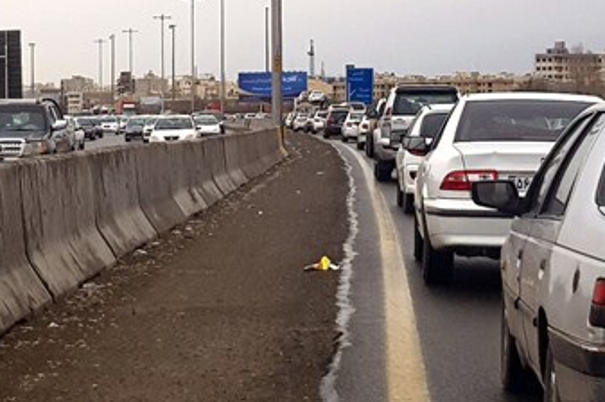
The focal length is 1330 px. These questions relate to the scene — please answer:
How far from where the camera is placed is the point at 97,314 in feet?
33.4

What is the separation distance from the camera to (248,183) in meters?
29.1

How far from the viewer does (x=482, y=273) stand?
1306 cm

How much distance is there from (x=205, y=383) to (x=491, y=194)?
6.79 ft

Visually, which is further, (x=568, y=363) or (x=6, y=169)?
(x=6, y=169)

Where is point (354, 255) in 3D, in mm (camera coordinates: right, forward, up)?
(561, 14433, -590)

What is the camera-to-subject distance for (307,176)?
32243mm

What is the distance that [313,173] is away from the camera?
3400 centimetres

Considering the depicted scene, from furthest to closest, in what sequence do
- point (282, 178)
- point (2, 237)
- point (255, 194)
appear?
point (282, 178), point (255, 194), point (2, 237)

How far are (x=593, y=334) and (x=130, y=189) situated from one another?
1095cm

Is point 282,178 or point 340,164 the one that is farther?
point 340,164

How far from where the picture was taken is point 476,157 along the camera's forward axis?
11.7 metres

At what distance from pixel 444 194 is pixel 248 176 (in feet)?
62.4

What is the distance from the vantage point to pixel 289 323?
9.83 m

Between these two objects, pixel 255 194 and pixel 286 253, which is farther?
pixel 255 194

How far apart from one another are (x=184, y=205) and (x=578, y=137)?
13.2 m

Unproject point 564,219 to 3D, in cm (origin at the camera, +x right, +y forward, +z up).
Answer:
(106, 543, -7)

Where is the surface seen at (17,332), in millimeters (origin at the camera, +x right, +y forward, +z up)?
(-1973, 9135, -913)

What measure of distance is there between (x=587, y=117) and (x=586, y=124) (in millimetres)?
40

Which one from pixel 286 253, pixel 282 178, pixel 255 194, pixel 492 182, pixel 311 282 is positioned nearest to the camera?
pixel 492 182

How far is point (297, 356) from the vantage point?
856 cm

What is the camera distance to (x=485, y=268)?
1348 centimetres

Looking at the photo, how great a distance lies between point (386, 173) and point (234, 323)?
65.1ft
